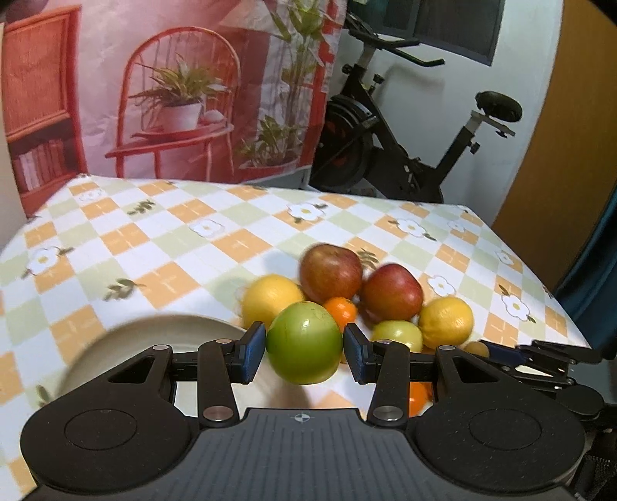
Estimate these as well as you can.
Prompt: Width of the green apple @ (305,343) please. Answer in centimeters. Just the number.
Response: 4.2

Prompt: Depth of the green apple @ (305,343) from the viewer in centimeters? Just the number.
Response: 14.0

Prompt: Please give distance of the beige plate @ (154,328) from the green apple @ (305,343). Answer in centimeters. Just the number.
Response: 14.5

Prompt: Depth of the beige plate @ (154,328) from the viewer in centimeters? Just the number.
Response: 21.3

